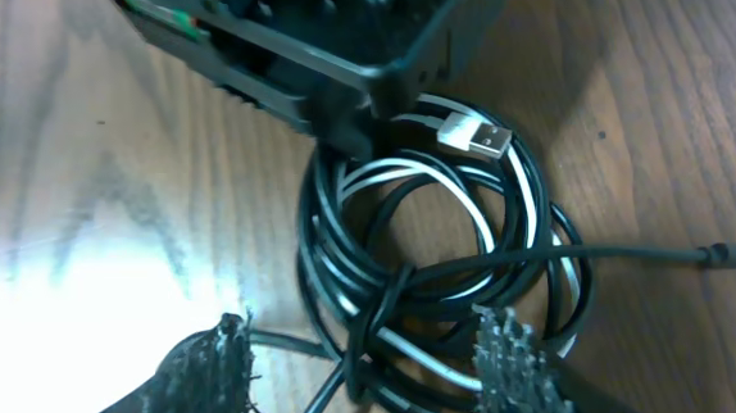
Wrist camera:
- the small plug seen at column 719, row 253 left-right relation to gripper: right
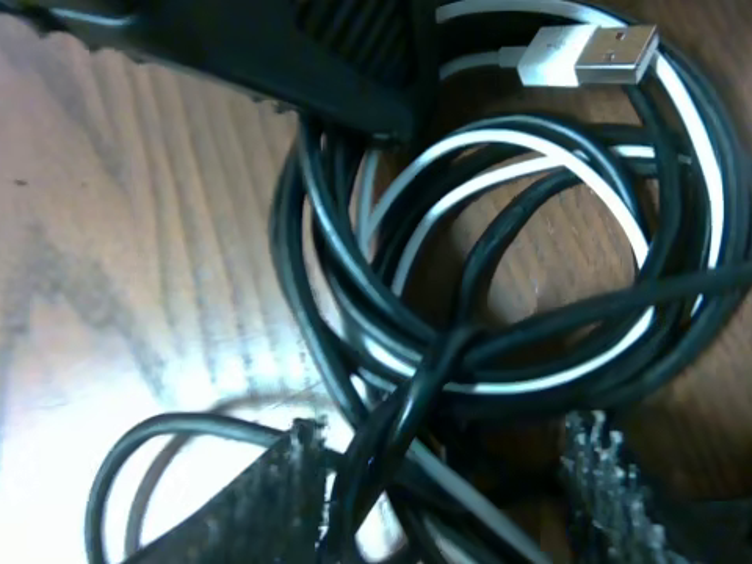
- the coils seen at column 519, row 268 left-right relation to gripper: right
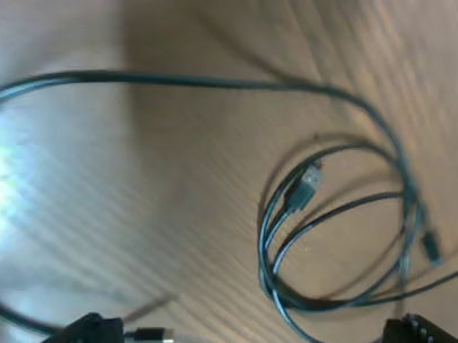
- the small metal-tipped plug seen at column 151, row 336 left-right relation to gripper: left
